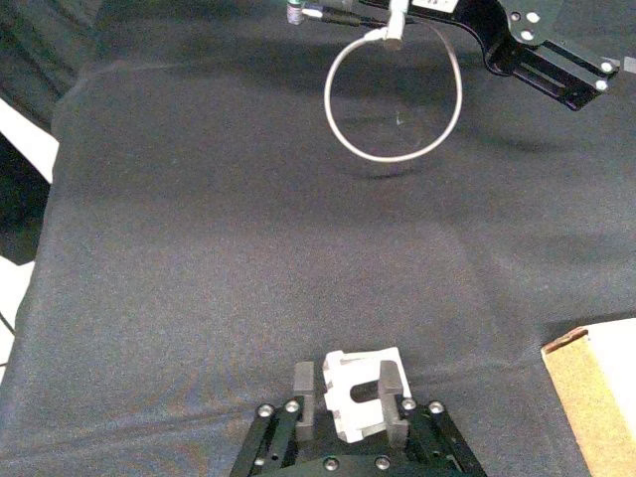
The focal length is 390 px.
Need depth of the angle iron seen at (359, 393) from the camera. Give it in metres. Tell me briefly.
It's about 0.19m away.
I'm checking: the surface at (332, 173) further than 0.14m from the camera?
Yes
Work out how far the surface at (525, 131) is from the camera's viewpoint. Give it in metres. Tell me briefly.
Roughly 0.30m.
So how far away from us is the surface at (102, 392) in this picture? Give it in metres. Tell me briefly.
Roughly 0.19m.
